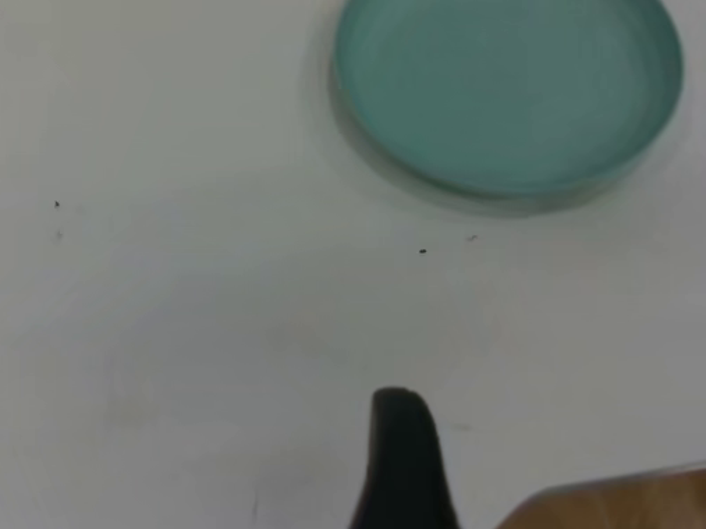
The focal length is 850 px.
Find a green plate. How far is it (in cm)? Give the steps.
Location: (508, 57)
Edge pixels: (334, 36), (675, 104)
Size in the image = √((675 − 334)² + (104 − 36)²) = 348 px
Real size ≈ 20.1 cm
Depth = focal length × real size / size in the image = 850 × 20.1 / 348 = 49.1 cm
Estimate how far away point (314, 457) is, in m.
0.426
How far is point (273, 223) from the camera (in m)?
0.483
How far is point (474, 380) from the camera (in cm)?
43.8
